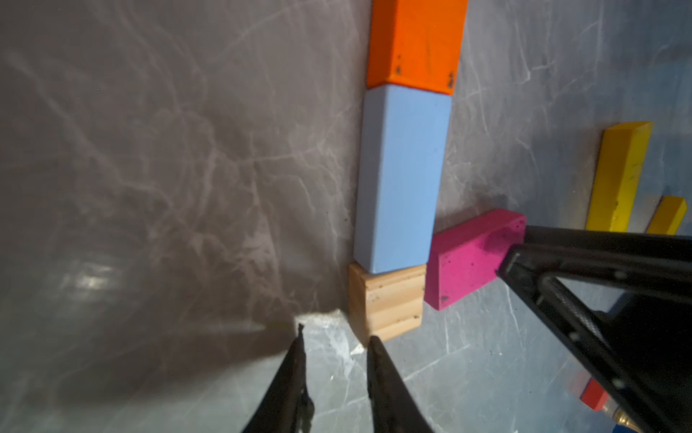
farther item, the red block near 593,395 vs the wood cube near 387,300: The red block
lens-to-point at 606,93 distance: 15.9 centimeters
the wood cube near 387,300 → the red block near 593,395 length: 40.6 centimeters
